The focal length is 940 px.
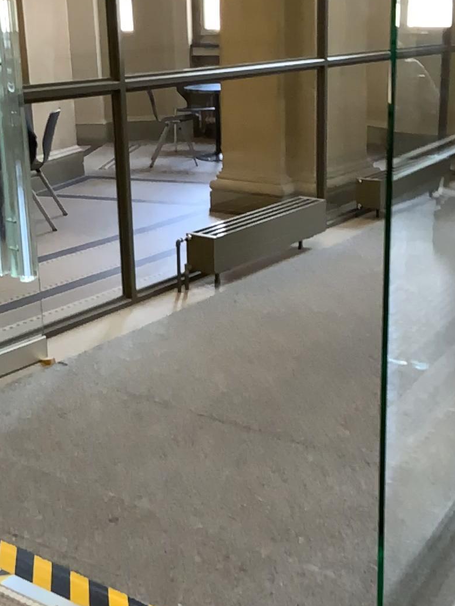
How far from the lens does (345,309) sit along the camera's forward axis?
15.6 feet

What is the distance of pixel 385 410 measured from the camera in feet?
10.0

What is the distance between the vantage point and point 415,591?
252 cm

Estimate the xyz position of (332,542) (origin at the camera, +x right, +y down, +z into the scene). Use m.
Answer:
(0.31, 0.70, 2.75)

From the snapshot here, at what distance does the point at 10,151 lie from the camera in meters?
3.87

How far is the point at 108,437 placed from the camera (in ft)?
11.3

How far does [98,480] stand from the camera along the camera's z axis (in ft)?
10.3

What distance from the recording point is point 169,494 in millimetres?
3040

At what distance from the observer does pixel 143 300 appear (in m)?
4.96

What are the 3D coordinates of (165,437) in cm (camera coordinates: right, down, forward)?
(-22, 48, 343)

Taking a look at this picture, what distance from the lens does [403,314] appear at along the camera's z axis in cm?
469
